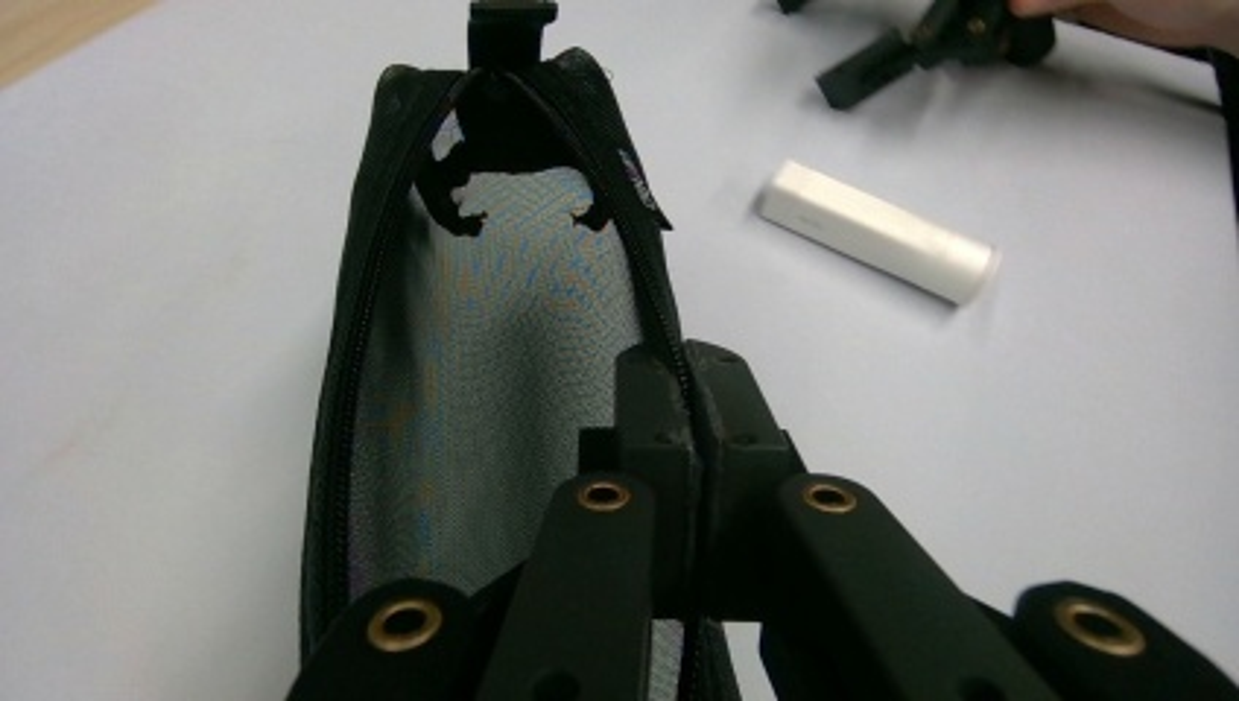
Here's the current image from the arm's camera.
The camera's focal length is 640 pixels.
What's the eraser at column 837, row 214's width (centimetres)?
2.4

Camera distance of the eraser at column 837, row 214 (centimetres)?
25.1

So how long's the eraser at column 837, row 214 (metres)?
0.089

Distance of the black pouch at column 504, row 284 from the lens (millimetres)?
145

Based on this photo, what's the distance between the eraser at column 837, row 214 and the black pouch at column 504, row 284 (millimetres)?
159

